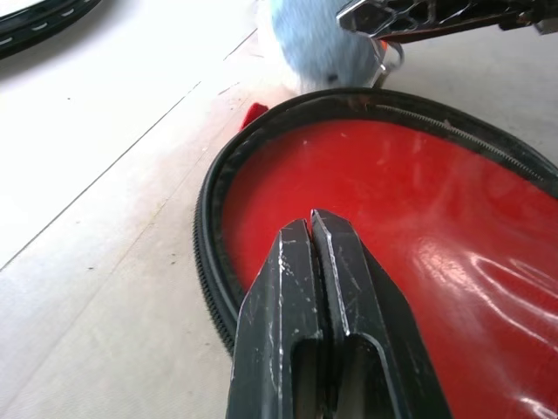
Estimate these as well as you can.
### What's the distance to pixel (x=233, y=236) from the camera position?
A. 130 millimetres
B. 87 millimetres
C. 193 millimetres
A.

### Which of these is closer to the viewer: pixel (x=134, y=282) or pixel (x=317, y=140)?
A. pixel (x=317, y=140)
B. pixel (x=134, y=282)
B.

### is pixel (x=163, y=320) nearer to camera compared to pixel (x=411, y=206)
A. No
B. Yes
B.

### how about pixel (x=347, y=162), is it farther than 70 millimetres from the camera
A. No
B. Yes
B.

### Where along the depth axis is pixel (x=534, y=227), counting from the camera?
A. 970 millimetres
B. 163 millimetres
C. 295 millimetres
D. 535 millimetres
B.

